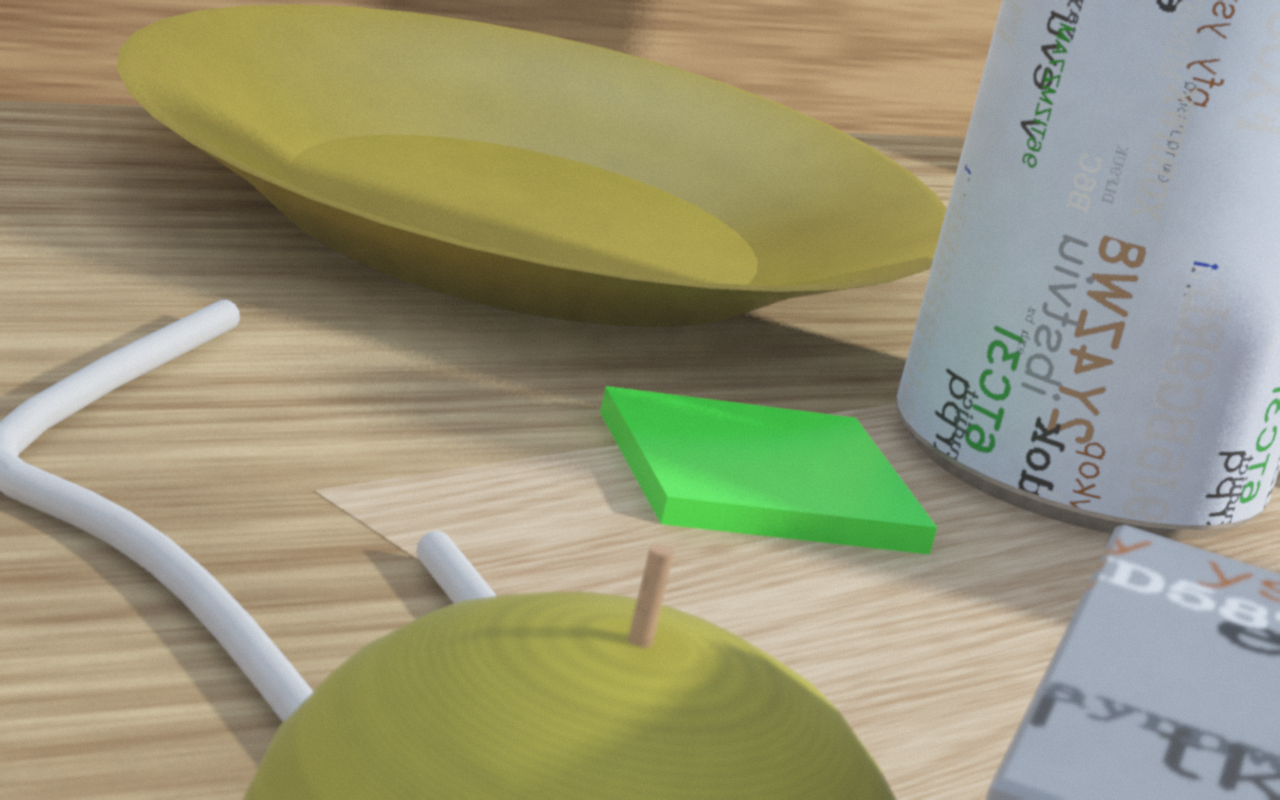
- What is the Euclidean distance between the spot at pixel (401, 241) and the tile located at (764, 471)?
1: 0.090 m
2: 0.048 m
- 1
- Out of the tile located at (764, 471) and the plate located at (531, 164), which one is the farther away?
1: the tile
2: the plate
- 2
- The spot at pixel (1273, 621) and the spot at pixel (1161, 266): which of them is farther from the lens?
1: the spot at pixel (1273, 621)
2: the spot at pixel (1161, 266)
- 2
- Which is the far one, the spot at pixel (1241, 334) or the spot at pixel (999, 1)?
1: the spot at pixel (1241, 334)
2: the spot at pixel (999, 1)
- 2
